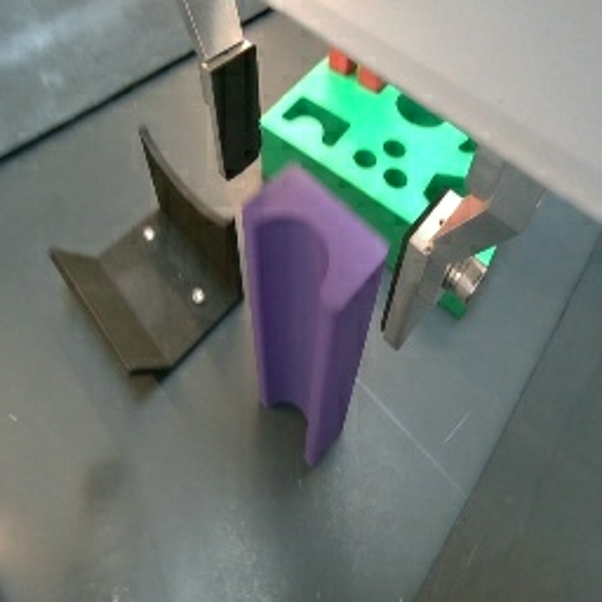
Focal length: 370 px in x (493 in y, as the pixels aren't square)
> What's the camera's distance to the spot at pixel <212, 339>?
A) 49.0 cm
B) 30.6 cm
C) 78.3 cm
B
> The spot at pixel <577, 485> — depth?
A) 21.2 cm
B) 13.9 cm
A
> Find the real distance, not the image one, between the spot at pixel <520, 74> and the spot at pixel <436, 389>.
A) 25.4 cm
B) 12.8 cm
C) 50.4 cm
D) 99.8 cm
A
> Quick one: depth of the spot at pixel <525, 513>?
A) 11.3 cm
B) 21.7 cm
B
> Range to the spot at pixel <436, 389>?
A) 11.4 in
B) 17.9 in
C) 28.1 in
A
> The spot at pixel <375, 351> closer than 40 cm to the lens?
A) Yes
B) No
A
